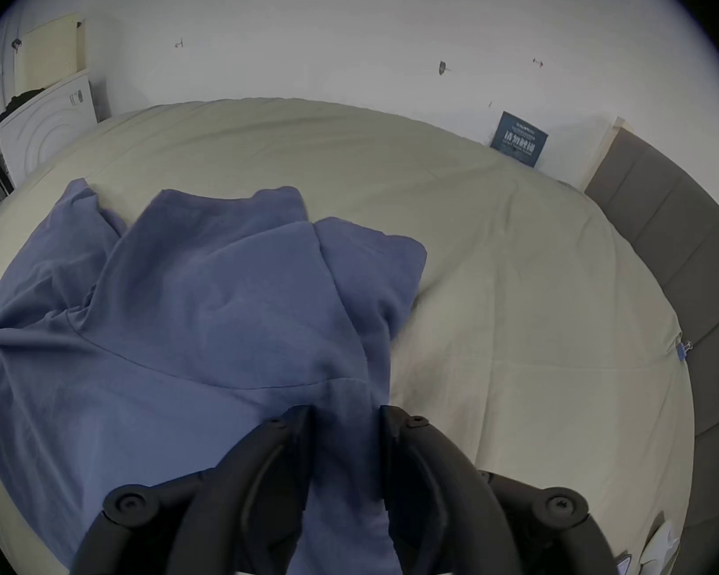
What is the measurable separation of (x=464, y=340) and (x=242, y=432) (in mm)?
147

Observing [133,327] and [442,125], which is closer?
[133,327]

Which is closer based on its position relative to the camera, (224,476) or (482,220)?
(224,476)

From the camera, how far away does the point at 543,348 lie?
0.549ft

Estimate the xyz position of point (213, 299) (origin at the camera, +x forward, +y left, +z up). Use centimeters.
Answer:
(13.4, 8.7, -0.6)

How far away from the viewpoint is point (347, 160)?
301 millimetres

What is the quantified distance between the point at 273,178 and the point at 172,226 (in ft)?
0.411

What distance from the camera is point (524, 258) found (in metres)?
0.234

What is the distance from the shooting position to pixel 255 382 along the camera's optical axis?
0.374ft

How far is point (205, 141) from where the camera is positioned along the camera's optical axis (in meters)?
0.315

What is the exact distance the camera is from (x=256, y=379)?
4.50 inches

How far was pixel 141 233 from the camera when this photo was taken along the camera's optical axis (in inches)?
5.48

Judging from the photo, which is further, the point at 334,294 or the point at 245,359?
the point at 334,294

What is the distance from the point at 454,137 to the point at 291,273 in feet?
2.020

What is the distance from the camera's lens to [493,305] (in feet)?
0.609

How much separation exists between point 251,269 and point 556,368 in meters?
0.240

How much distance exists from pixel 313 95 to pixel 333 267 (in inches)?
32.81

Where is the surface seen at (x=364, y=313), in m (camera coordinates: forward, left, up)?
(0.144, -0.003, -0.015)

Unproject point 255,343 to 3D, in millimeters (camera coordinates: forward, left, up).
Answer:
(119, 53, -28)

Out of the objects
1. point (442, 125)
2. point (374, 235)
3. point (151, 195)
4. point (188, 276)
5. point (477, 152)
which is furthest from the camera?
point (442, 125)

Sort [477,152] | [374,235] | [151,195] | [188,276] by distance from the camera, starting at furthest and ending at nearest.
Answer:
[477,152] → [151,195] → [374,235] → [188,276]

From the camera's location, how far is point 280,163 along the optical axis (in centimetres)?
27.4

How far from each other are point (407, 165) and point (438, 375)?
28.4 cm
